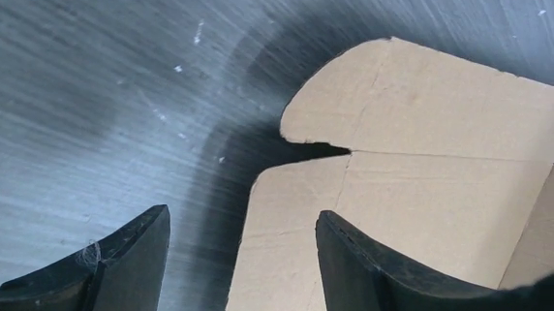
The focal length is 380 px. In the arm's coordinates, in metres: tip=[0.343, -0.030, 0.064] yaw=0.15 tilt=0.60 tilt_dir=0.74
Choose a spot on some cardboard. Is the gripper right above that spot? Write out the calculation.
Cardboard: pixel (445, 179)
Spot straight below the gripper: (187, 151)
Error right in the picture ≈ 0.176 m
Error up in the picture ≈ -0.053 m
Picture right, in the arm's axes = (cos(yaw), sin(yaw)) = (cos(0.15), sin(0.15)) = (0.989, 0.149)
Picture up, in the arm's axes = (-sin(yaw), cos(yaw)) = (-0.149, 0.989)
Move = error right × picture right + error up × picture up = 0.176 × (0.989, 0.149) + (-0.053) × (-0.149, 0.989) = (0.182, -0.026) m
Goal = tip + move = (0.343, -0.030) + (0.182, -0.026) = (0.525, -0.056) m
Length of the move = √(0.182² + (-0.026)²) = 0.184 m
Lined up (within 0.02 m)? 0.184 ≥ 0.02, so no
